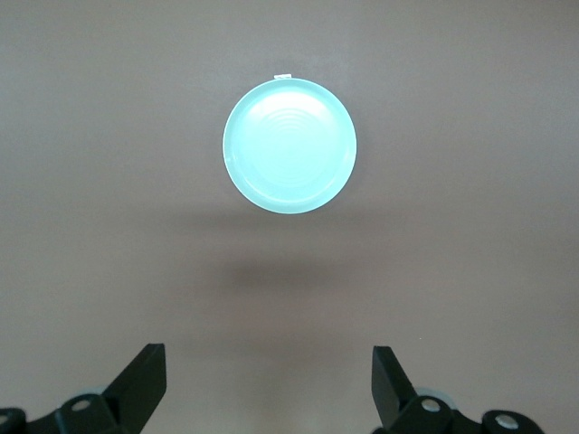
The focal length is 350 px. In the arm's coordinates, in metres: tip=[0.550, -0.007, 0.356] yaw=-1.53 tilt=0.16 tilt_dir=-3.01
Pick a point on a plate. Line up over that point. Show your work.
Plate: pixel (290, 135)
Going straight down, the gripper lands at: (281, 203)
Offset right in the image ~ 0.016 m
Offset up in the image ~ 0.096 m
Image right, in the arm's axes = (cos(yaw), sin(yaw)) = (cos(-1.53), sin(-1.53)) = (0.041, -0.999)
Image up, in the arm's axes = (-sin(yaw), cos(yaw)) = (0.999, 0.041)
Move = offset right * image right + offset up * image up = 0.016 * (0.041, -0.999) + 0.096 * (0.999, 0.041) = (0.097, -0.012) m
New position = tip + move = (0.550, -0.007) + (0.097, -0.012) = (0.647, -0.019) m
Length of the move = sqrt(0.097**2 + (-0.012)**2) = 0.098 m
Already lined up (within 0.02 m)? 0.098 >= 0.02, so no
